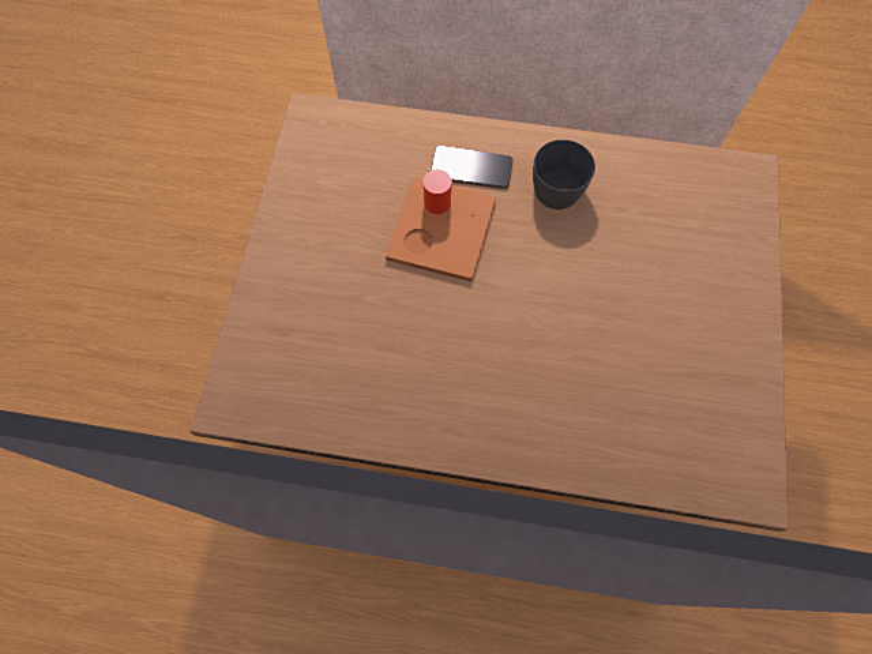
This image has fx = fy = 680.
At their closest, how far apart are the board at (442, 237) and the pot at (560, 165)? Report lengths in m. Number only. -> 0.068
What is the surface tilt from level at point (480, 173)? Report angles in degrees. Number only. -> 0
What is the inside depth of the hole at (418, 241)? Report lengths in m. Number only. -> 0.006
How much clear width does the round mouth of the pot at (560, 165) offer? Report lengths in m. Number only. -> 0.102
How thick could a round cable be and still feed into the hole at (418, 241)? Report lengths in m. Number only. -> 0.050
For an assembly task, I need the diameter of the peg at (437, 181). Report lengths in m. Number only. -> 0.048
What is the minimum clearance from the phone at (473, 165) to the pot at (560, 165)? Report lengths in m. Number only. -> 0.043
